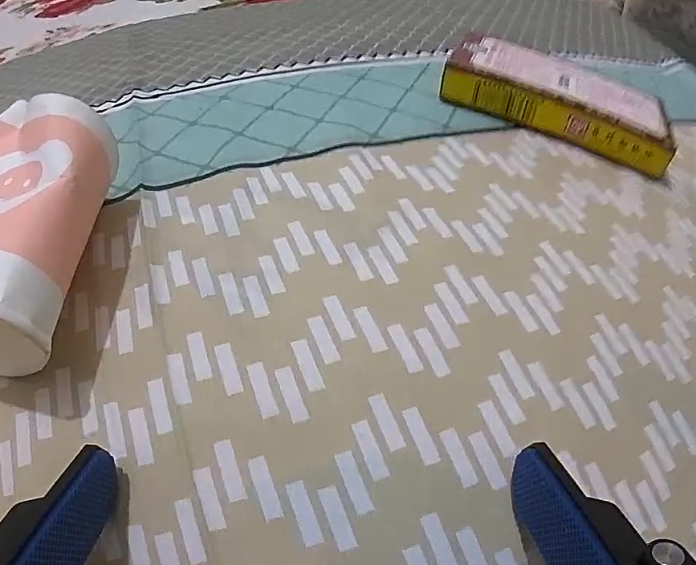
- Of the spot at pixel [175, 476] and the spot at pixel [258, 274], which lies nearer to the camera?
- The spot at pixel [175, 476].
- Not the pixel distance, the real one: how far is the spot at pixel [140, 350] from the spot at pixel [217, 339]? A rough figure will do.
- Roughly 2 cm.
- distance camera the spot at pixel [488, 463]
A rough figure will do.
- Roughly 12 cm.
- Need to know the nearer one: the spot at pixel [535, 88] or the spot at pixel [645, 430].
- The spot at pixel [645, 430].
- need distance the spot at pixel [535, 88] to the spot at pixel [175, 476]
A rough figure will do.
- Roughly 22 cm.
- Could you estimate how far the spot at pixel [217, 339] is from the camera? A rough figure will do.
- Roughly 14 cm.
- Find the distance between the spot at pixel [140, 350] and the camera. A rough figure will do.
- Roughly 13 cm.
